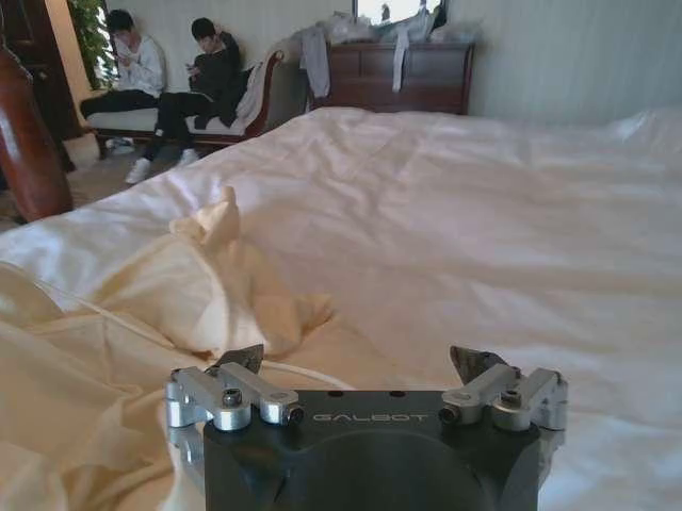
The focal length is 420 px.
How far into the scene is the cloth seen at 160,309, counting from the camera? 34.8 centimeters
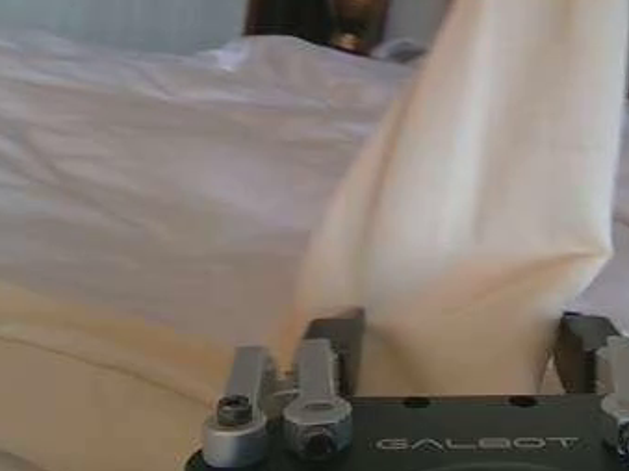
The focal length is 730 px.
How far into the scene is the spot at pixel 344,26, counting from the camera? 261.8 centimeters
